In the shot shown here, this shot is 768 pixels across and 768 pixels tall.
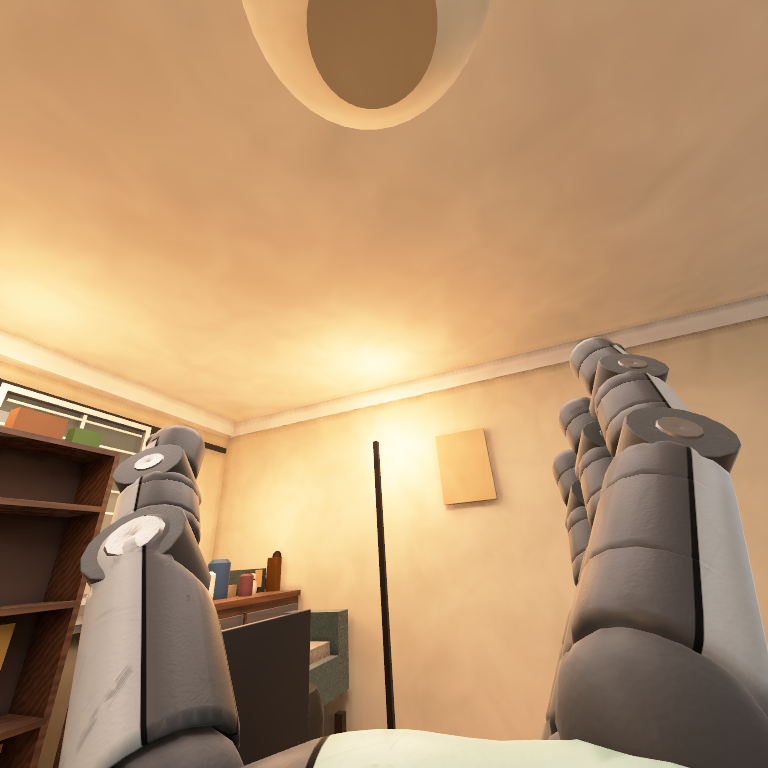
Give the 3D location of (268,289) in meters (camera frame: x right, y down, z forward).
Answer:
(-0.687, -0.562, 2.123)

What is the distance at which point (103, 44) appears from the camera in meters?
1.106

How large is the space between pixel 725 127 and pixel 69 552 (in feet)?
12.304

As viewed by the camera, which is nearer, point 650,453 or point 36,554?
point 650,453

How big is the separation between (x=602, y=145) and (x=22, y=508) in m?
3.167

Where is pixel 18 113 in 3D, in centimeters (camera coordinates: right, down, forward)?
(-128.4, -95.0, 125.4)

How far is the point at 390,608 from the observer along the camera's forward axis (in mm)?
2665

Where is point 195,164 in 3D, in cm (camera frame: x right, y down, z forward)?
(-76.5, -89.1, 144.8)

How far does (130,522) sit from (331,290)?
2181 mm

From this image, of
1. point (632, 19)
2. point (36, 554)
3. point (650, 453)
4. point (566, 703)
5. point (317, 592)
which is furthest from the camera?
point (317, 592)

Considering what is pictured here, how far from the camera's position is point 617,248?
2.005 meters

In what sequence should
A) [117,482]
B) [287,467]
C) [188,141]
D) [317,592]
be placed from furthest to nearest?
1. [287,467]
2. [317,592]
3. [188,141]
4. [117,482]

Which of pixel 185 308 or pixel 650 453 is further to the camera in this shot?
pixel 185 308

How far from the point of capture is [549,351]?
292.0cm

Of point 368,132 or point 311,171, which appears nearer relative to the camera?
point 368,132

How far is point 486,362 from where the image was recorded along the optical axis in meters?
3.099

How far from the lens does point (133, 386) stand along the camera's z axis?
9.890 ft

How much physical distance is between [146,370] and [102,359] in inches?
11.34

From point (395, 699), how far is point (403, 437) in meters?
1.831

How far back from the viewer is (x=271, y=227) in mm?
1738

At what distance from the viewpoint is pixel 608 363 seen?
0.098m

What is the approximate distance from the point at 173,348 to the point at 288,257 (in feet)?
4.306

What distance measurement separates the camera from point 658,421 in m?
0.070
